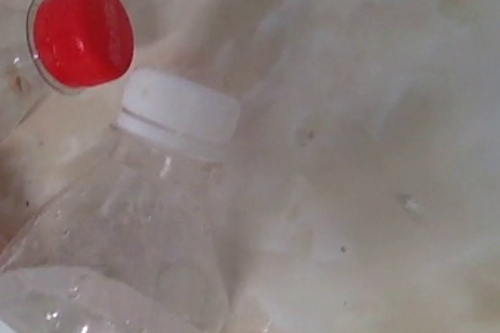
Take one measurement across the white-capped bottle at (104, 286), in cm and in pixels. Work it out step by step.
True span ≈ 6.4 cm
Edge pixels: (7, 247), (218, 332)
Span in pixels = √((218 − 7)² + (332 − 247)²) = 227 px
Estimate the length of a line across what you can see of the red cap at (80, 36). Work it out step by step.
True span ≈ 3.0 cm
Edge pixels: (36, 48), (131, 24)
Span in pixels = √((131 − 36)² + (48 − 24)²) = 98 px
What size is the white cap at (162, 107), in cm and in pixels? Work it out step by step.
True span ≈ 3.0 cm
Edge pixels: (124, 93), (231, 134)
Span in pixels = √((231 − 124)² + (134 − 93)²) = 115 px
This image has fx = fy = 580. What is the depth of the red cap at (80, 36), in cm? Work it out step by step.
Depth = focal length × true span / span in pixels = 580 × 3.0 / 98 = 17.8 cm
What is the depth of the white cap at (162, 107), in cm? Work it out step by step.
Depth = focal length × true span / span in pixels = 580 × 3.0 / 115 = 15.1 cm
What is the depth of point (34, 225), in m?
0.16
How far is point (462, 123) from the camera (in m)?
0.16
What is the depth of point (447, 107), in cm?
16.0
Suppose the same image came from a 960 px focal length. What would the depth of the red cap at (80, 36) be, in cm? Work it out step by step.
Depth = focal length × true span / span in pixels = 960 × 3.0 / 98 = 29.4 cm
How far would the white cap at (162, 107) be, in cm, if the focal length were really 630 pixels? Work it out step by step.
Depth = focal length × true span / span in pixels = 630 × 3.0 / 115 = 16.4 cm
